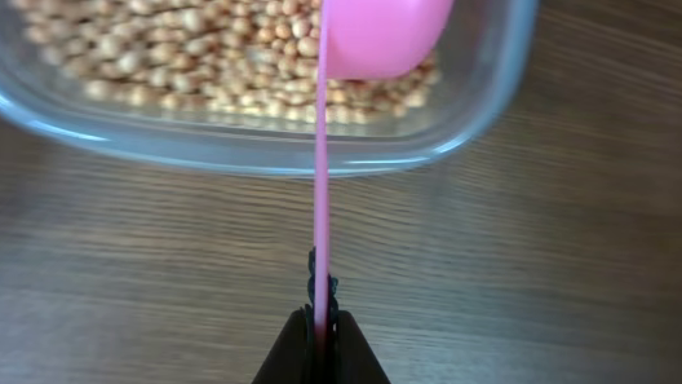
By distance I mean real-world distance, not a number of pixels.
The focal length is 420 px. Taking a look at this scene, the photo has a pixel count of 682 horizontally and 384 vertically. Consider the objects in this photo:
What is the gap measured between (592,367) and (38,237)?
11.88 inches

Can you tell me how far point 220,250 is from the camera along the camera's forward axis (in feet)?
0.635

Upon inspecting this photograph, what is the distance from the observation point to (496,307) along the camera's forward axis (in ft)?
0.761

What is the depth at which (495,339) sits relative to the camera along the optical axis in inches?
9.30

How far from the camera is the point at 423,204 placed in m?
0.210

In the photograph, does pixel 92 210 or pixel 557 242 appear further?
pixel 557 242

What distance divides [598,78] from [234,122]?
0.601 ft

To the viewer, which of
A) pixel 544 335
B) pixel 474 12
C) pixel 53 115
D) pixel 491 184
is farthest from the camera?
pixel 544 335

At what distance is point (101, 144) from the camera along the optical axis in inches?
6.59

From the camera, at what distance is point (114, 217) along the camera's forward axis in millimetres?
180

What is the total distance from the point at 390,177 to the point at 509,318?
10.7cm

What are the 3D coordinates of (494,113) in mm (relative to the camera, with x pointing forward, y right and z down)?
(205, 74, -38)

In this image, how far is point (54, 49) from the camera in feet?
0.517

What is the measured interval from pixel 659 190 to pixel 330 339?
239mm

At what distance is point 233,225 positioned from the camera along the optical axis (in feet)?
0.631

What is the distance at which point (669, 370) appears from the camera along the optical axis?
267 mm

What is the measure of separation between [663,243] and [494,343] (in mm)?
113

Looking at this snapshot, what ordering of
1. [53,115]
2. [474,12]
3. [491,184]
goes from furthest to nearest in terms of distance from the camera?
[491,184] → [474,12] → [53,115]

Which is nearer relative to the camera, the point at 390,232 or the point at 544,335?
the point at 390,232

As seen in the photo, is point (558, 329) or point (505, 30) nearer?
point (505, 30)

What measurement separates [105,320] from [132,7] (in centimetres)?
13.8

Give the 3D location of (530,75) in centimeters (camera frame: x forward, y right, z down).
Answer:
(20.8, 9.3, -5.7)

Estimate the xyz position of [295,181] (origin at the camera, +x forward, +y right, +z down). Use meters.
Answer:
(0.194, -0.021, -0.005)
